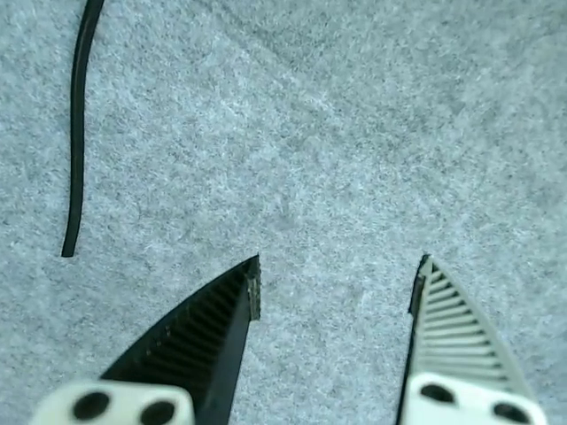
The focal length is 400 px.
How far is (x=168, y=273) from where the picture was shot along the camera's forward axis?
7.96 inches

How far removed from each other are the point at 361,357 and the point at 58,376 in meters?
0.18

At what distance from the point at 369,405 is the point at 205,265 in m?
0.14

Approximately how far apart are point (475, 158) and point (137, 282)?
0.17 m

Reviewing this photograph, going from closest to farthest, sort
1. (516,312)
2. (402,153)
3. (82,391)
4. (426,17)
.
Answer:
1. (82,391)
2. (426,17)
3. (402,153)
4. (516,312)

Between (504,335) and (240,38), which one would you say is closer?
(240,38)

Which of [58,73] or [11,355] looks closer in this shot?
[58,73]

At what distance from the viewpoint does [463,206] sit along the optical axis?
0.18m

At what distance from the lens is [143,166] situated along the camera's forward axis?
6.92 inches

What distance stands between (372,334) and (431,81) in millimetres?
133

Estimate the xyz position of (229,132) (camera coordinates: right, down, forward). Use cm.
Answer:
(-2.3, -3.4, 16.8)

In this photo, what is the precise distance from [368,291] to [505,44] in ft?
0.41

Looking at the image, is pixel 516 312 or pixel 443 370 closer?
pixel 443 370

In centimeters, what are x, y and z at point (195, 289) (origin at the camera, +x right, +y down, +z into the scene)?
(-4.6, 3.9, 20.7)

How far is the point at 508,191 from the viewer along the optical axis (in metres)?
0.18

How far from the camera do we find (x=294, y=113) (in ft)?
0.54

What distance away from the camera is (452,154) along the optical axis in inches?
6.73

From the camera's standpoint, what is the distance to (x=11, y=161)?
0.18 metres

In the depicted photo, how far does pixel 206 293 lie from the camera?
4.31 inches

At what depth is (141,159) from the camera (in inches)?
6.86

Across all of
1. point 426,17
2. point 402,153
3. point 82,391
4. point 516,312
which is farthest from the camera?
point 516,312

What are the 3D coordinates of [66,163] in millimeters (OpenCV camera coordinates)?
(-95, -22, 176)

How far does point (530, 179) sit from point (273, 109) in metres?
0.12
